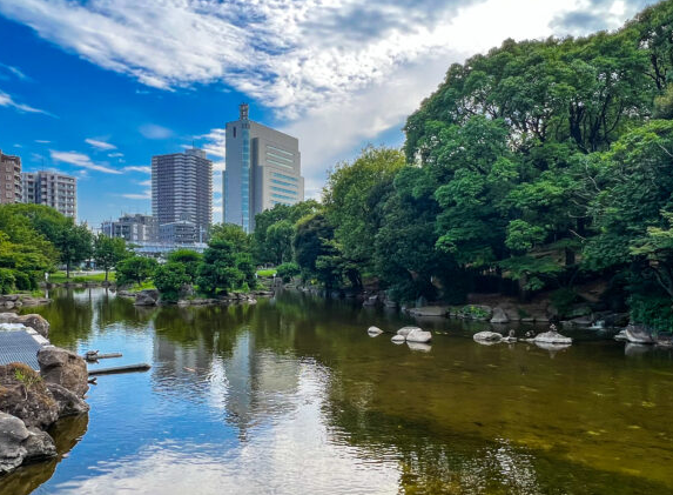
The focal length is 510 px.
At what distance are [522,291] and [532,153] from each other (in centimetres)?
905

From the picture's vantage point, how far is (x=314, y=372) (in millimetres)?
17233

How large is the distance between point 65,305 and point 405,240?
26.6 m

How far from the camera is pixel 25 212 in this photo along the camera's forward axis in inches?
2648

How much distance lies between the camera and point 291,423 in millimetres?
11413

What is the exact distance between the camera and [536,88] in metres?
33.9

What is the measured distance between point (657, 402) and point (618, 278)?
18306 mm

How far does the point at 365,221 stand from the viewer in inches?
1800

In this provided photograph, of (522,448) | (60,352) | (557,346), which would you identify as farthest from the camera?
(557,346)

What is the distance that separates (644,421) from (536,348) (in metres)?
10.2

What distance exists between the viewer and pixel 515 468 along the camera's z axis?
30.5ft

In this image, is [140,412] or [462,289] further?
[462,289]

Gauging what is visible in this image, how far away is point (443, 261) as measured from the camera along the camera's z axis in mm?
36454

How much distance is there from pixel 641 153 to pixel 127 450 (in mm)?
24478

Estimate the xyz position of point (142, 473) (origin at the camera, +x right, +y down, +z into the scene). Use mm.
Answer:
(-3375, 3927, 8094)

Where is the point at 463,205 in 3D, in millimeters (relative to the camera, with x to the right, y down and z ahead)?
(7537, -2371, 33460)

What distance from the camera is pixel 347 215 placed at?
164ft

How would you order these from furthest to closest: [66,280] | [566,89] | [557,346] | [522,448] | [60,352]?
[66,280] → [566,89] → [557,346] → [60,352] → [522,448]

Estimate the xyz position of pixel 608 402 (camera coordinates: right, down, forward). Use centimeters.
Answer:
(698, 415, 1407)

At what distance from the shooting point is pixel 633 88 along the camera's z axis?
34.2 metres

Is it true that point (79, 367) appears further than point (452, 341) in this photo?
No

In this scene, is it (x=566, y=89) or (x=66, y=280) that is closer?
(x=566, y=89)

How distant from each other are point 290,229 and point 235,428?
64901mm
